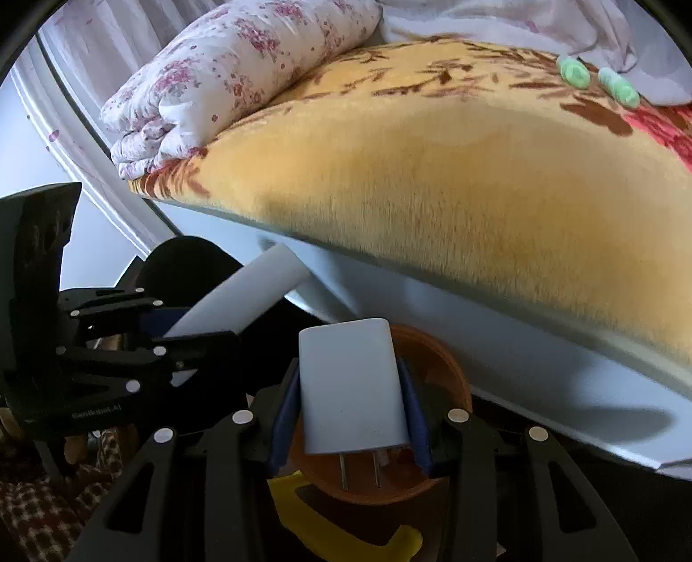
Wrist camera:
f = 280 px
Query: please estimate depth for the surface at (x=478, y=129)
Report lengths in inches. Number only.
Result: 5.6
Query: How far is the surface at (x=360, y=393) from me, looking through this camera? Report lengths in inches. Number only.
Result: 3.7
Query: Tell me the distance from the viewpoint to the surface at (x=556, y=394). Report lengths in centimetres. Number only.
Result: 24.5
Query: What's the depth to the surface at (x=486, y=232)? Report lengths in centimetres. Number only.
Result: 12.5
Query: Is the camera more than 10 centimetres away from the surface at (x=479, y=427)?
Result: no
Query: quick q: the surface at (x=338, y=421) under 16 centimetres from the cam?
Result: yes
